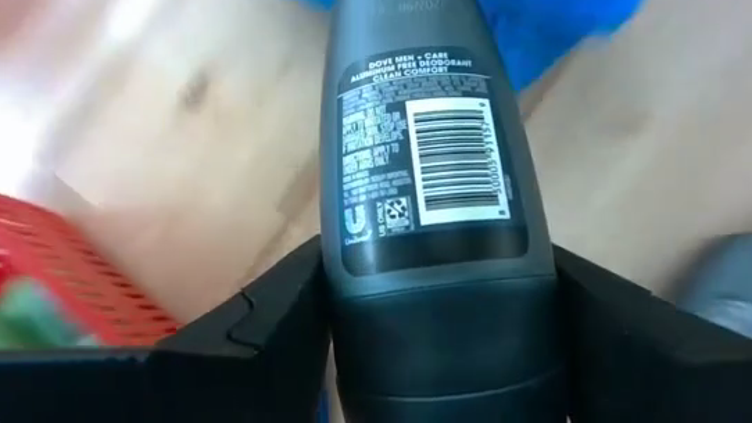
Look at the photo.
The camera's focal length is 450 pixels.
Lining my fingers up with the grey oval bottle at pixel (428, 132) takes a sideways move of 0.3 centimeters to the left.
From where the picture was taken, the grey oval bottle at pixel (428, 132) is about 8.1 centimeters away.
The TCP, moving up or down in the tool frame to center on the grey oval bottle at pixel (428, 132), needs to go 3.5 centimeters up.
